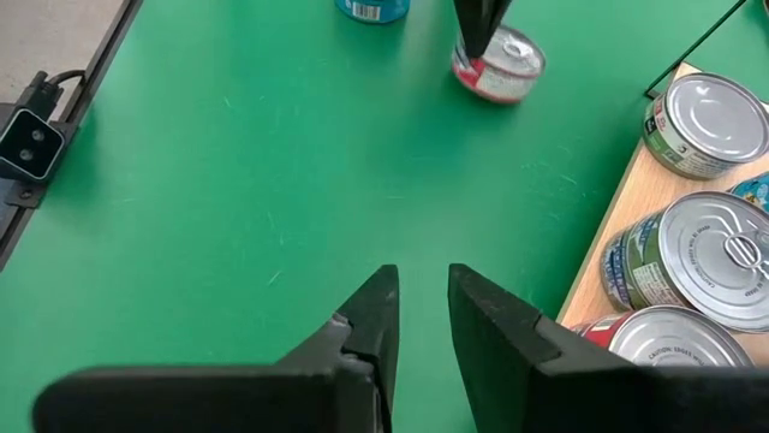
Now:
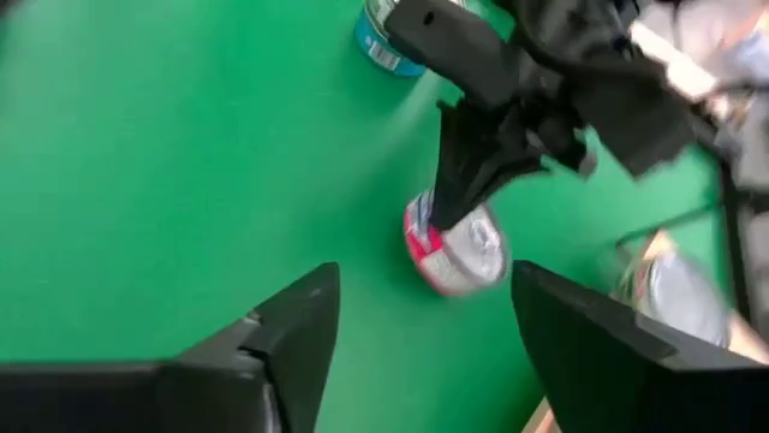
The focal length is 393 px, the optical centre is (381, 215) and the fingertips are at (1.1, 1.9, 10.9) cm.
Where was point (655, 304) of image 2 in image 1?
[678, 125]
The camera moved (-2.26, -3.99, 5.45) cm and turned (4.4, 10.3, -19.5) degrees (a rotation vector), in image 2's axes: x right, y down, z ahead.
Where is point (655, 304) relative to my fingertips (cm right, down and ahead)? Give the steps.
Same point in image 1: (678, 125)
Lens distortion: small
Corrected for the turn = (678, 125) rotated by (-4.4, -10.3, 19.5) degrees = (585, 245)
Shift in x = 585 - 655 = -70 px
Pixels from centre = 585 - 381 = 204 px
Depth = (focal length · move right - pixels from centre · move ahead) / shift = (393 · (-2.26) - 204 · 5.45) / (-70) = (-888.18 - 1111.8) / (-70) = -1999.98 / (-70) = 28.6 cm
Right of the camera ≈ 20.2 cm
Down from the camera ≈ 6.6 cm
From the fingertips = (right, down, depth) - fingertips = (20.2, 6.6, 28.6) - (1.1, 1.9, 10.9) = (19.1, 4.7, 17.7) cm
If I closed now, would that point be between the fingertips? no
